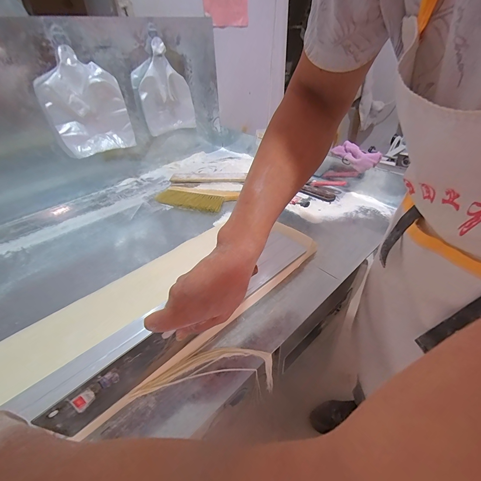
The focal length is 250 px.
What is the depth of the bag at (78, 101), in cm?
71.1
